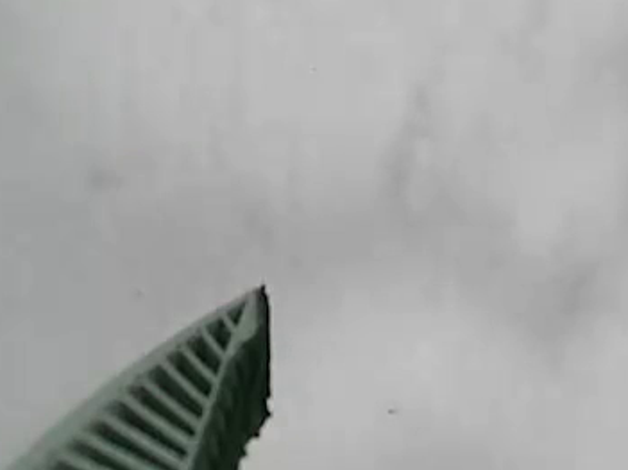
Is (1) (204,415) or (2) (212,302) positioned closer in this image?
(1) (204,415)

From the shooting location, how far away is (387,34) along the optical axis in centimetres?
17.5

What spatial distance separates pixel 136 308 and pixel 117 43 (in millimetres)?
60

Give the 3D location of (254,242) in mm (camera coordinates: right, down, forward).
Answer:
(-13, 2, 177)

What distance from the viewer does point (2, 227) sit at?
18.4 cm

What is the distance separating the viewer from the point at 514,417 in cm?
16.9

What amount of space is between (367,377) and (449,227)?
3.6 centimetres

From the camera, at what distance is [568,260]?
6.65 inches

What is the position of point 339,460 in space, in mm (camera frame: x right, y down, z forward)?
(5, 47, 173)

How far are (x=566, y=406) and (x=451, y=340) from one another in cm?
2.6

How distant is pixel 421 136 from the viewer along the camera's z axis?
0.17 metres

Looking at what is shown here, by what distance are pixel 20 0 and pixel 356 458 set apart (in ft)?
0.42

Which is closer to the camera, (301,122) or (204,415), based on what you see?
(204,415)

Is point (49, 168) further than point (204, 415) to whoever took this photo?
Yes

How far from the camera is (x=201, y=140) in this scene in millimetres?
179

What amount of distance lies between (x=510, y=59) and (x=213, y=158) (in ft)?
0.22

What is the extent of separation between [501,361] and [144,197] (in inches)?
3.34

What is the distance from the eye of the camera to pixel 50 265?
0.598 ft

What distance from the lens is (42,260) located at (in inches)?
7.19

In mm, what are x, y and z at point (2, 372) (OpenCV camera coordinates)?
(-69, 30, 182)

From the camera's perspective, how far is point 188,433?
96 mm
